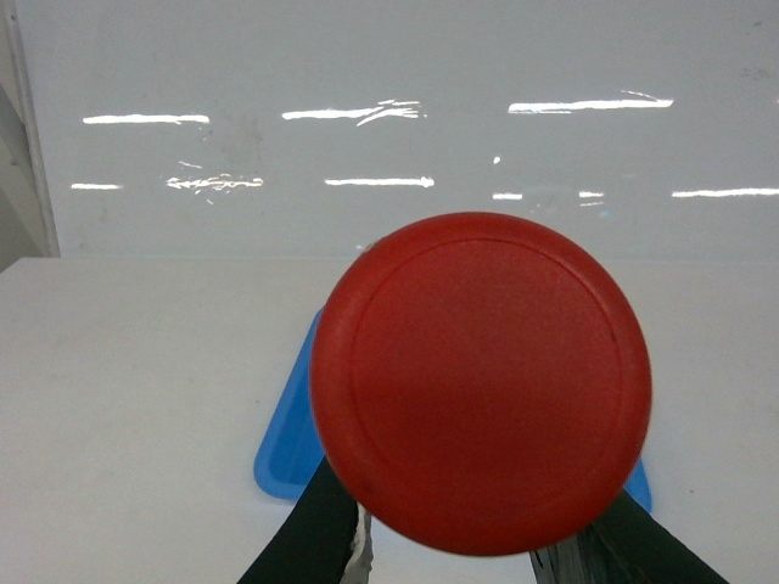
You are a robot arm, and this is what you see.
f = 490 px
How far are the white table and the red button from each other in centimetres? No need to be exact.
57
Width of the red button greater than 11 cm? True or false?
False.
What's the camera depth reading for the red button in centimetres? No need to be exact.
6
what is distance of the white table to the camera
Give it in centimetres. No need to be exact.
54
